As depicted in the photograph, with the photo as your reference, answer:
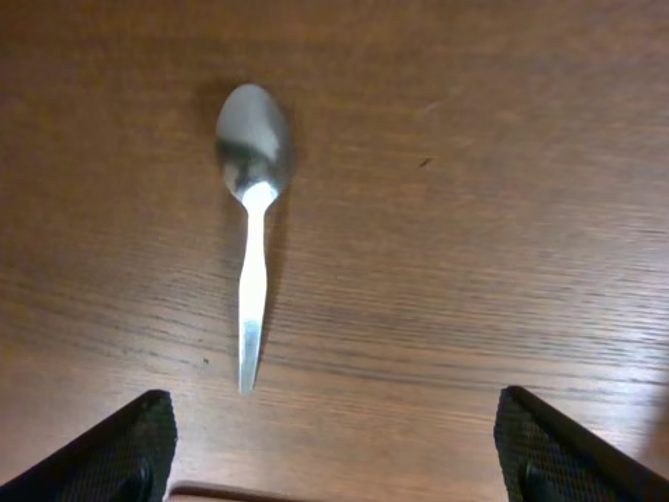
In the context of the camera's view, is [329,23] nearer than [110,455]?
No

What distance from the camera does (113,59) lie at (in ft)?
0.538

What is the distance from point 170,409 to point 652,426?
0.680ft

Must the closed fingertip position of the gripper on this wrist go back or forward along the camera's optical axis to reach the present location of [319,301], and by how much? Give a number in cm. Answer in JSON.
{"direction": "forward", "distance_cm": 9.7}

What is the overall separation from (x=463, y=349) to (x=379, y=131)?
0.323 feet

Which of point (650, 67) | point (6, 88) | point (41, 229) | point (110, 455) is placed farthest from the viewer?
point (41, 229)

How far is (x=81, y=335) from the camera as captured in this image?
21.6cm

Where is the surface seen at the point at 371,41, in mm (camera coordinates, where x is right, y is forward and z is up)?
(12, 151, 70)

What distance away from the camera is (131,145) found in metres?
0.175

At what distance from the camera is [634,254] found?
0.168 m

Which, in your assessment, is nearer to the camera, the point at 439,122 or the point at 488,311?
the point at 439,122

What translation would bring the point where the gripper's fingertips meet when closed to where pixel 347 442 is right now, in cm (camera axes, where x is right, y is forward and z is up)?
(0.7, 12.7, -6.0)

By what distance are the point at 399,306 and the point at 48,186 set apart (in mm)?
154

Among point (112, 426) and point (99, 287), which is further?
point (99, 287)

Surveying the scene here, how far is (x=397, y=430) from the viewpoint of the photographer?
0.706 ft

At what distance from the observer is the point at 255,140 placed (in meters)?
0.158

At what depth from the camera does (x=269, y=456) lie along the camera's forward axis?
0.232 meters

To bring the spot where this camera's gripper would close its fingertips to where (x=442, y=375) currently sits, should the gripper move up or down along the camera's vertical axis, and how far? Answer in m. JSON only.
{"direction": "down", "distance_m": 0.021}

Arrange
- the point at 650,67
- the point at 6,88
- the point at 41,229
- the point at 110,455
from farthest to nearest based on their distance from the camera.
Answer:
the point at 41,229, the point at 6,88, the point at 650,67, the point at 110,455

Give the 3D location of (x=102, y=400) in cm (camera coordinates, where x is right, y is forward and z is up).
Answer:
(-11.9, 23.1, -7.7)

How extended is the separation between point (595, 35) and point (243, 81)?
118 millimetres

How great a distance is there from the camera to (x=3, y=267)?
0.206 m

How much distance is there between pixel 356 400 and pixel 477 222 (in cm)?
10.1

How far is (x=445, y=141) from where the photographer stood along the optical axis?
16.0cm

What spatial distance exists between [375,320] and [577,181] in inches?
3.69

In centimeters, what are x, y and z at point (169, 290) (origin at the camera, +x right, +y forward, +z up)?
(-7.2, 19.9, -1.7)

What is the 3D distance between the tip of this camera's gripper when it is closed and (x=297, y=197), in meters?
0.098
